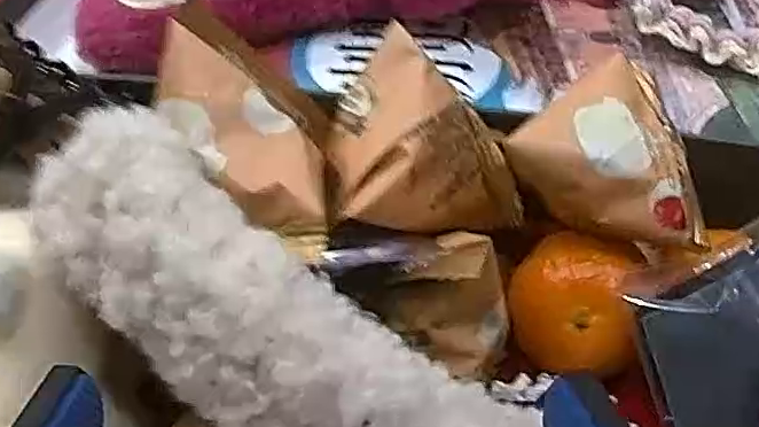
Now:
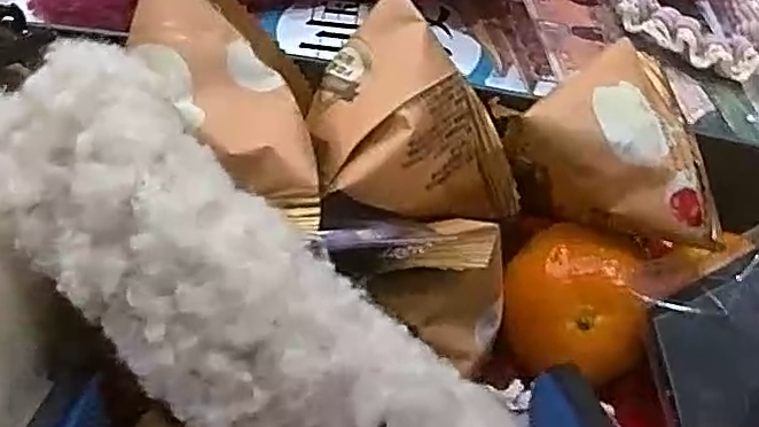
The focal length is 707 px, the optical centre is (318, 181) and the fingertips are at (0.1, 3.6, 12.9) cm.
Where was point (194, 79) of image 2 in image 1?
[215, 128]
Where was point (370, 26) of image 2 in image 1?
[377, 64]
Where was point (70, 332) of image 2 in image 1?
[119, 350]
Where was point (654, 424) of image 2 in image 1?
[651, 415]
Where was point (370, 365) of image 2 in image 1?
[355, 372]
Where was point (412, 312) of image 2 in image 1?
[420, 317]
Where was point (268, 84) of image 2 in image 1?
[281, 127]
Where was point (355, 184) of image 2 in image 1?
[363, 209]
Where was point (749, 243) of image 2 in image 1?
[743, 241]
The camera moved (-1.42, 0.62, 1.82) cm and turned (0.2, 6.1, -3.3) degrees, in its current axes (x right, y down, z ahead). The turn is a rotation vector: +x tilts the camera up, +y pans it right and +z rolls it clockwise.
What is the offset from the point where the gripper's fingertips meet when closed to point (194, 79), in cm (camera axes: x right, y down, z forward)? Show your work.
In image 1: (215, 128)
Lens distortion: small
Without the rotation = (215, 128) rotated by (-0.2, -6.1, 3.3) degrees = (140, 121)
Parallax in x = 140 − 194 = -54 px
Pixels from centre = 140 − 318 = -178 px
Depth = (focal length × move right − pixels from centre × move ahead) / parallax = (707 × (-1.42) − (-178) × 1.82) / (-54) = (-1003.94 − (-323.96)) / (-54) = -679.98 / (-54) = 12.6 cm
Right of the camera = (x − centre x) × depth / focal length = (194 − 318) × 12.6 / 707 = -2.2 cm
Down from the camera = (y − centre y) × depth / focal length = (79 − 181) × 12.6 / 707 = -1.8 cm
From the fingertips = (right, down, depth) − fingertips = (-2.2, -1.8, 12.6) − (0.1, 3.6, 12.9) = (-2.3, -5.4, -0.3) cm
If I closed now, would that point be between the fingertips? no
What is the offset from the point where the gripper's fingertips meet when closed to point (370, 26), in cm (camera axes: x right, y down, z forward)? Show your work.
In image 1: (377, 64)
Lens distortion: small
Without the rotation = (377, 64) rotated by (-0.2, -6.1, 3.3) degrees = (308, 68)
Parallax in x = 308 − 370 = -62 px
Pixels from centre = 308 − 318 = -10 px
Depth = (focal length × move right − pixels from centre × move ahead) / parallax = (707 × (-1.42) − (-10) × 1.82) / (-62) = (-1003.94 − (-18.2)) / (-62) = -985.74 / (-62) = 15.9 cm
Right of the camera = (x − centre x) × depth / focal length = (370 − 318) × 15.9 / 707 = 1.2 cm
Down from the camera = (y − centre y) × depth / focal length = (26 − 181) × 15.9 / 707 = -3.5 cm
From the fingertips = (right, down, depth) − fingertips = (1.2, -3.5, 15.9) − (0.1, 3.6, 12.9) = (1.1, -7.1, 3.0) cm
If I closed now, would that point be between the fingertips? no
